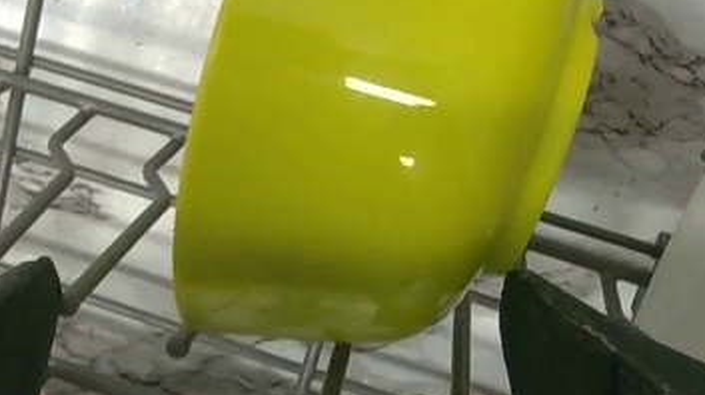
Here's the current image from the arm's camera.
What is the distance between the camera and the yellow-green bowl @ (384,62) (m)? 0.112
teleop check: sideways distance from claw to the yellow-green bowl @ (384,62) (m)? Count right as positive. +0.016
